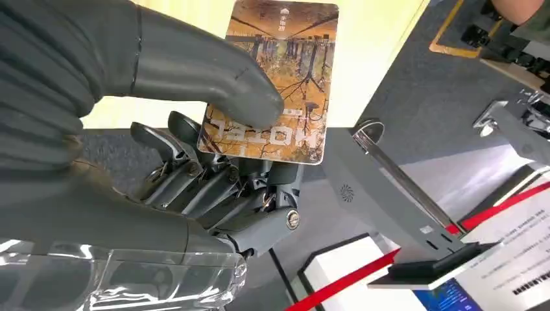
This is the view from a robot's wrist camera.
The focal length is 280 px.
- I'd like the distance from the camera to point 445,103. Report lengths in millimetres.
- 2324 mm
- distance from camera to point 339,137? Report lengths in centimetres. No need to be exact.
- 153 cm
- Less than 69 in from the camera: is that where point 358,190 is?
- yes
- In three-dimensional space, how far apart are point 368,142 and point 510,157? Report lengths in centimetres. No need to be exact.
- 435 cm
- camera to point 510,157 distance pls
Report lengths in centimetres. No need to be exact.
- 475 cm
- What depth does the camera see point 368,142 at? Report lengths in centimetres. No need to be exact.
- 200 cm
